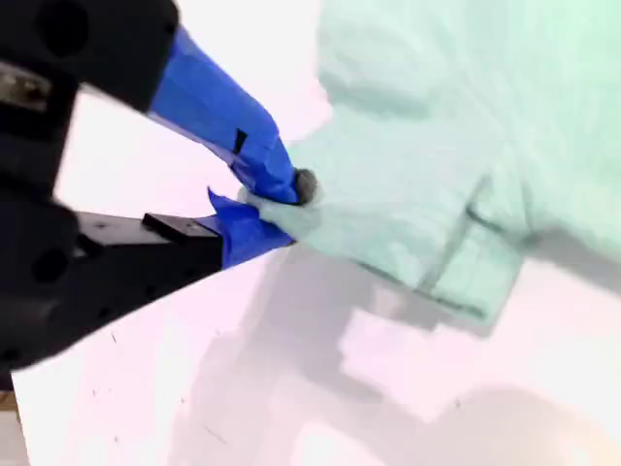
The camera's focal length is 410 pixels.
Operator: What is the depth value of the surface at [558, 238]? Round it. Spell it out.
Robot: Twelve centimetres.
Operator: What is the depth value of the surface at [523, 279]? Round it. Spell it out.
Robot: Twelve centimetres.
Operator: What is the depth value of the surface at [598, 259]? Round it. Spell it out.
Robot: Eleven centimetres.
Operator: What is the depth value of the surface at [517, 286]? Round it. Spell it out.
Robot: Twelve centimetres.
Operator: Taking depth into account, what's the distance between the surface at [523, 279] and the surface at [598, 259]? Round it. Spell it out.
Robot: Two centimetres.
